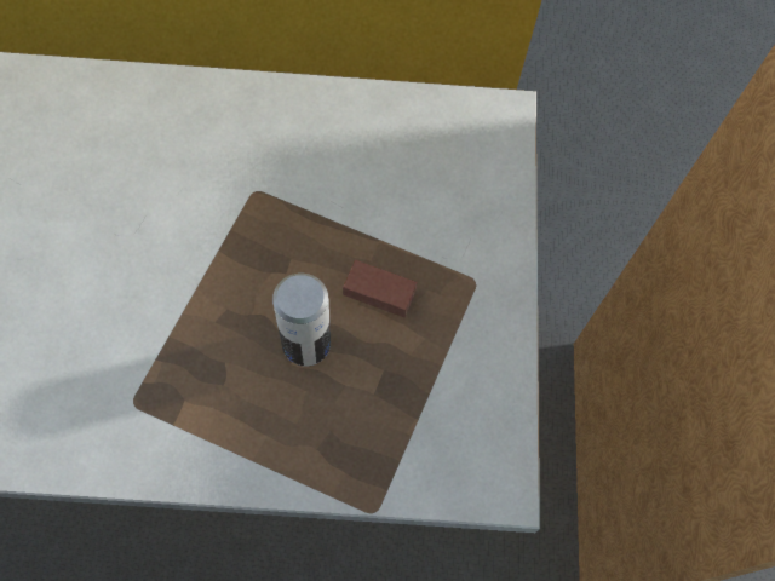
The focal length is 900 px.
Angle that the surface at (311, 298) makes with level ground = 0°
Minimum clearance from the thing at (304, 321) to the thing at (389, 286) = 4.4 centimeters
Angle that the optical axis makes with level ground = 67°
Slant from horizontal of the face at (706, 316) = 90°
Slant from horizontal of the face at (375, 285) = 0°
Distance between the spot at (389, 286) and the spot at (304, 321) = 16.2 centimeters
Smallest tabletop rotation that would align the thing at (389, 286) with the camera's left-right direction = 21°
